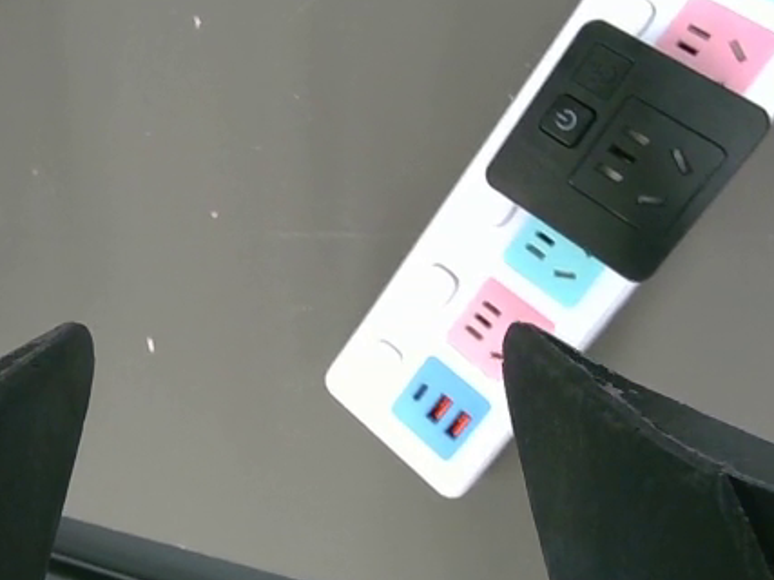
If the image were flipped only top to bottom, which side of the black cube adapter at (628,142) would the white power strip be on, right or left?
left
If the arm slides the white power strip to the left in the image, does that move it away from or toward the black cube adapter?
away from
